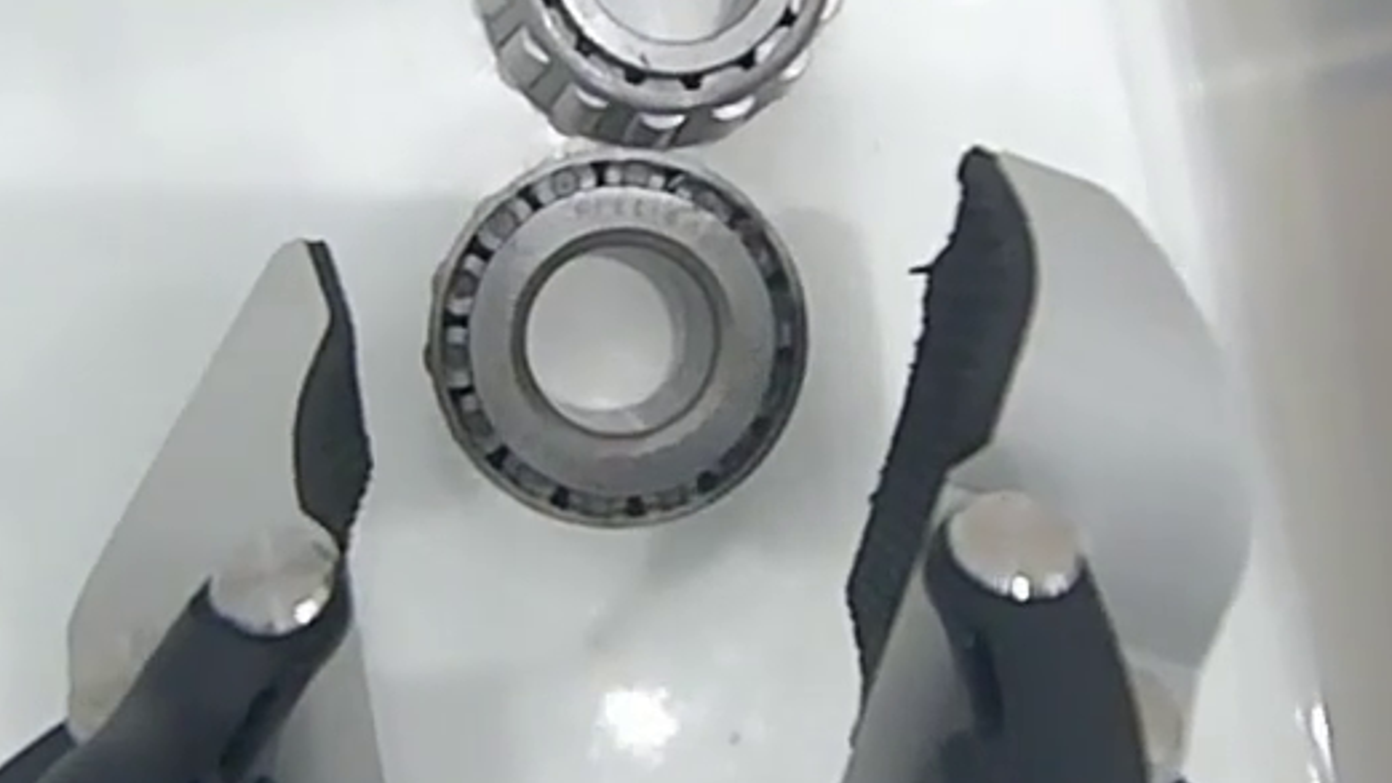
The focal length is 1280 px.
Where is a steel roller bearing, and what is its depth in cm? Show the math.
Location: (687, 410)
Opposite edges: (428, 339), (808, 339)
Size in the image = 808 - 428 = 380 px
Actual size ≈ 3.7 cm
Distance from the camera = focal length × actual size / size in the image = 1280 × 3.7 / 380 = 12.5 cm
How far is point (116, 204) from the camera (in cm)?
13.7
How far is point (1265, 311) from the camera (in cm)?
14.6
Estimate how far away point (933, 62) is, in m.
0.145
